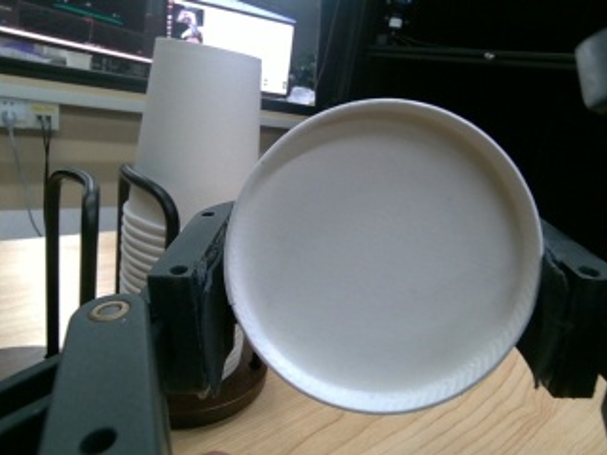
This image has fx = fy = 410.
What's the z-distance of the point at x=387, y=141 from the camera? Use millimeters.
It's about 89 mm away.
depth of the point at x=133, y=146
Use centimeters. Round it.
Estimated at 151 cm.
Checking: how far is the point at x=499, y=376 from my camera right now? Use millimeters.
It's roughly 320 mm from the lens.
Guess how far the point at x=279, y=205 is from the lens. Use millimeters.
That's 90 mm.
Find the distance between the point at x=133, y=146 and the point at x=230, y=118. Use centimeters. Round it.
About 144 cm, straight-line.
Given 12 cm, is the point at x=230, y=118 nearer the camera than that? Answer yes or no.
no
